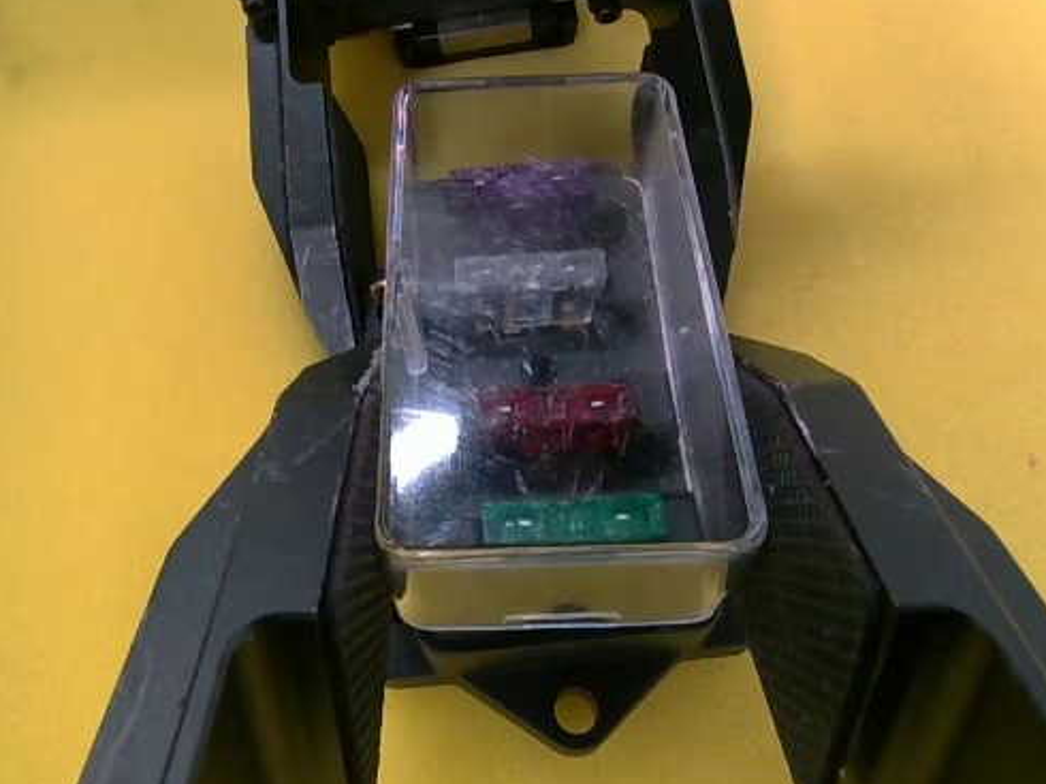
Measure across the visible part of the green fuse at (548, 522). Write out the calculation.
Real size ≈ 1.7 cm
Opposite edges: (483, 525), (664, 517)
Size in pixels = sqrt((664 - 483)^2 + (525 - 517)^2) = 181 px
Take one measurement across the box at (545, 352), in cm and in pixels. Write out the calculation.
Real size ≈ 3.7 cm
Opposite edges: (382, 357), (727, 347)
Size in pixels = sqrt((727 - 382)^2 + (357 - 347)^2) = 345 px
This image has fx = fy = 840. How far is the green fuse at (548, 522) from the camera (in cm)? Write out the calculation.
Distance from the camera = focal length * real size / size in pixels = 840 * 1.7 / 181 = 7.9 cm
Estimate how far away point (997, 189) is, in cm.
14.2
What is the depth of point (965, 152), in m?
0.146
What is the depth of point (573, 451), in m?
0.083
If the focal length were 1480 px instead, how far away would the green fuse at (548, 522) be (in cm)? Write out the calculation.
Distance from the camera = focal length * real size / size in pixels = 1480 * 1.7 / 181 = 13.9 cm
